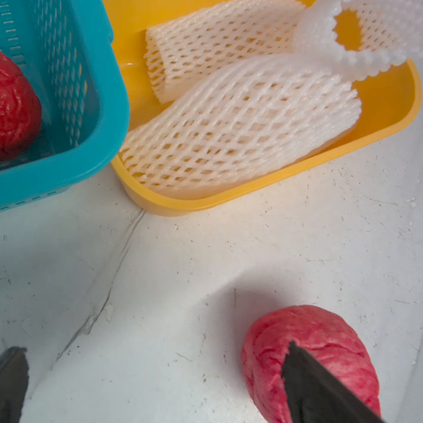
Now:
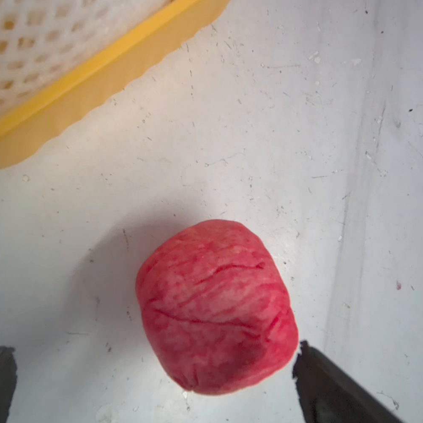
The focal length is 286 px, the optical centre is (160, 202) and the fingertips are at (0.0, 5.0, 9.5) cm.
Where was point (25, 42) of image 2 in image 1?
[231, 151]
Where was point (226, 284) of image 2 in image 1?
[335, 357]
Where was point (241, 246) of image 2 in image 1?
[346, 334]
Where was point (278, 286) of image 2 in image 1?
[373, 375]
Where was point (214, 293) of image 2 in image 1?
[325, 361]
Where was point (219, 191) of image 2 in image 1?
[313, 284]
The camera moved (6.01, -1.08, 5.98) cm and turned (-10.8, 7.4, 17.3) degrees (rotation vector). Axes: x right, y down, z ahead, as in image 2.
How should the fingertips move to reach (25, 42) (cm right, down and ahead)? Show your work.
Same point in image 1: (231, 151)
Lens distortion: small
With the camera's turn undone = (231, 151) rotated by (10.8, -7.4, -17.3) degrees = (169, 81)
Shift in x = 169 - 25 = 144 px
Pixels from centre = 169 - 160 = 9 px
Depth = (focal length * move right - pixels from centre * move ahead) / shift = (286 * 6.01 - 9 * 5.98) / 144 = (1718.86 - 53.82) / 144 = 1665.04 / 144 = 11.6 cm
Right of the camera ≈ -5.5 cm
Down from the camera ≈ -6.1 cm
Offset = (right, down, depth) - fingertips = (-5.5, -6.1, 11.6) - (0.0, 5.0, 9.5) = (-5.5, -11.1, 2.1) cm
Would the fingertips close on that exact spot? no
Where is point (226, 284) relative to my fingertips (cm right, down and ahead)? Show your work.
Same point in image 1: (335, 357)
Lens distortion: small
With the camera's turn undone = (335, 357) rotated by (10.8, -7.4, -17.3) degrees = (305, 241)
Shift in x = 305 - 226 = 79 px
Pixels from centre = 305 - 160 = 145 px
Depth = (focal length * move right - pixels from centre * move ahead) / shift = (286 * 6.01 - 145 * 5.98) / 79 = (1718.86 - 867.1) / 79 = 851.76 / 79 = 10.8 cm
Right of the camera ≈ 2.5 cm
Down from the camera ≈ 2.9 cm
Offset = (right, down, depth) - fingertips = (2.5, 2.9, 10.8) - (0.0, 5.0, 9.5) = (2.5, -2.1, 1.3) cm
Would the fingertips close on that exact spot? no
